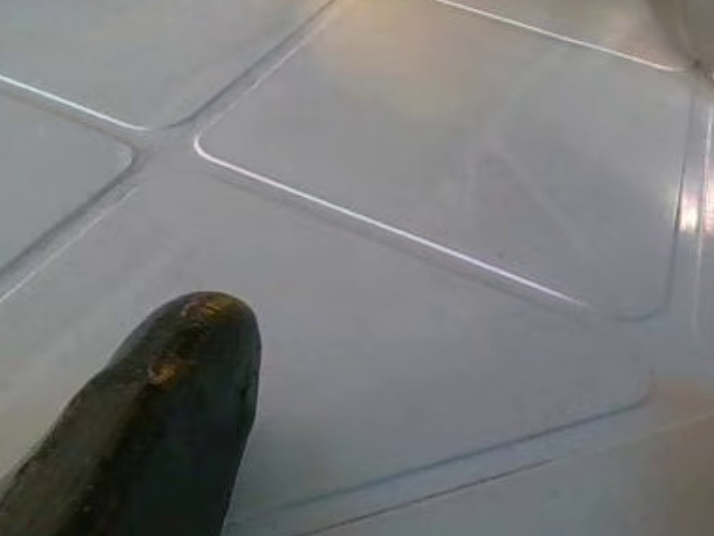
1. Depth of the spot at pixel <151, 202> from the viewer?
0.156 m.
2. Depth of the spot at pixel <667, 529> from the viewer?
0.099 m.
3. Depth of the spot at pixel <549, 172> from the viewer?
0.167 m.
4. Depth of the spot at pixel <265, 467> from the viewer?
0.107 m.
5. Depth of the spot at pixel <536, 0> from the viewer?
0.243 m.
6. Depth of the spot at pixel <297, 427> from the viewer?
0.113 m.
